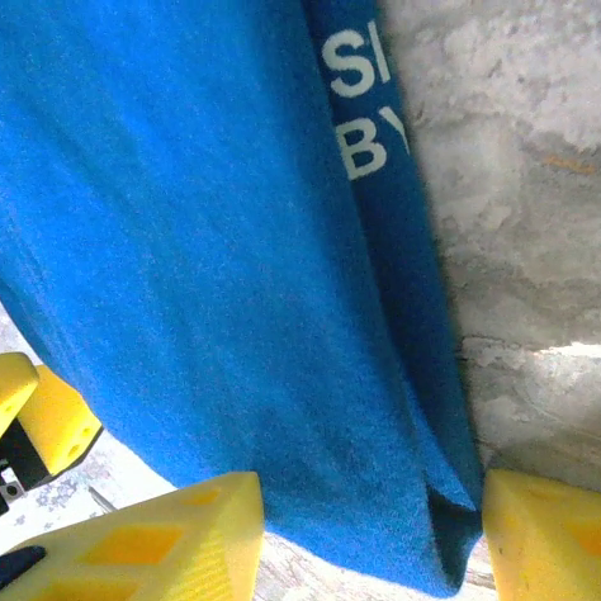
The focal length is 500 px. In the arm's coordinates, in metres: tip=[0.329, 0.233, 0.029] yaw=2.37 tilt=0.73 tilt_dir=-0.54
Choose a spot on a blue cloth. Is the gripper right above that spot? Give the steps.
Blue cloth: at (230, 284)
Going straight down, the gripper lands at: (373, 492)
Gap right in the picture ≈ -0.032 m
Gap up in the picture ≈ 0.034 m
Picture right, in the arm's axes = (cos(yaw), sin(yaw)) = (cos(2.37), sin(2.37)) = (-0.717, 0.697)
Picture up, in the arm's axes = (-sin(yaw), cos(yaw)) = (-0.697, -0.717)
Move = gap right × picture right + gap up × picture up = -0.032 × (-0.717, 0.697) + 0.034 × (-0.697, -0.717) = (-0.001, -0.047) m
Goal = tip + move = (0.329, 0.233) + (-0.001, -0.047) = (0.328, 0.186) m
Distance to move = √((-0.001)² + (-0.047)²) = 0.047 m
Lined up (within 0.02 m)? 0.047 ≥ 0.02, so no
